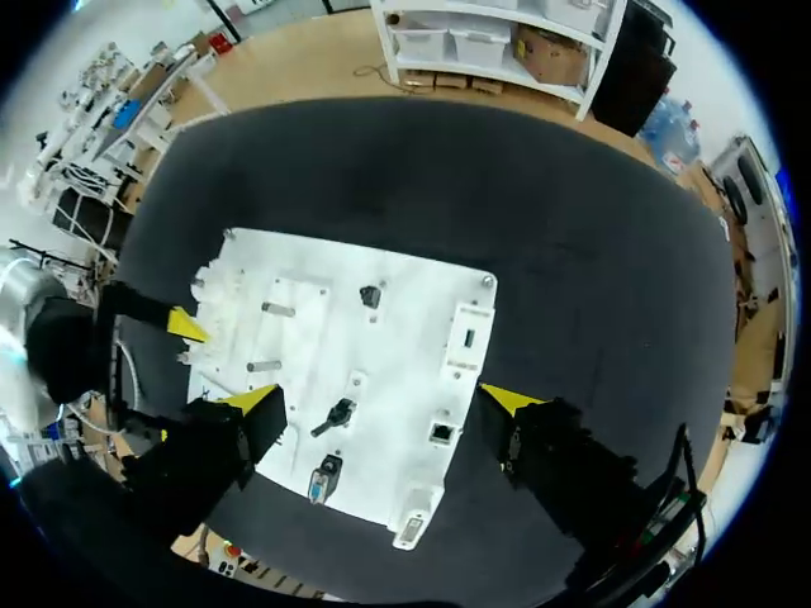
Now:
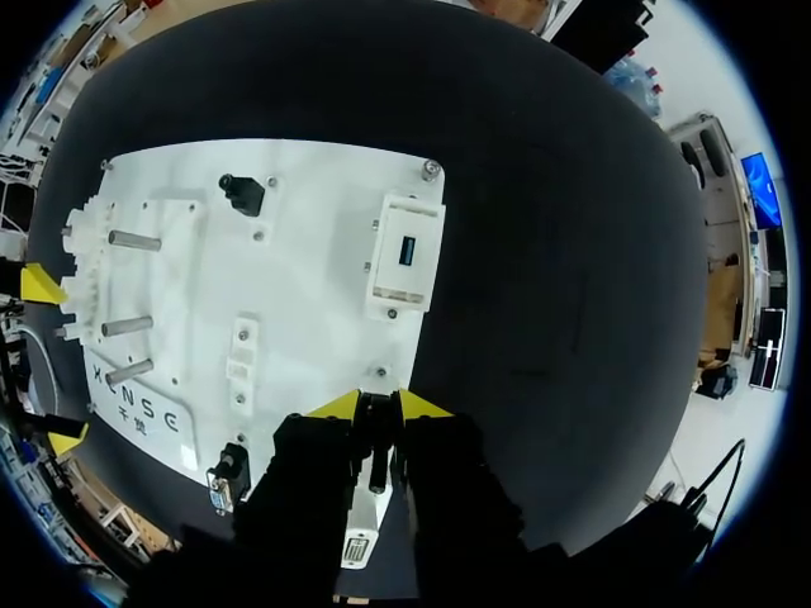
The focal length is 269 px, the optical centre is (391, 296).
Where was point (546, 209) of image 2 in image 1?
[570, 301]
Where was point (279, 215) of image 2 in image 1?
[388, 307]
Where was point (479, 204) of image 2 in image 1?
[520, 302]
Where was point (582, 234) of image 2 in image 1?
[598, 317]
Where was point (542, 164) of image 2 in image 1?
[569, 265]
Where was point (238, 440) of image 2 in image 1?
[336, 453]
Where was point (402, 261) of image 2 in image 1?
[466, 344]
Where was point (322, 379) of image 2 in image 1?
[407, 415]
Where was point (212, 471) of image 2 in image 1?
[317, 471]
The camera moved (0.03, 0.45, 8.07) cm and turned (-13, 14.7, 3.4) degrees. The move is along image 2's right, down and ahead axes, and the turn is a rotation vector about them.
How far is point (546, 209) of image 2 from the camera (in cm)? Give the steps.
Same point in image 1: (570, 301)
Lens distortion: too large to triangulate
Depth by eye ≈ 14.7 cm
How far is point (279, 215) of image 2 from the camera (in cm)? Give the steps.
Same point in image 1: (388, 307)
Lens distortion: too large to triangulate
Depth by eye ≈ 13.1 cm
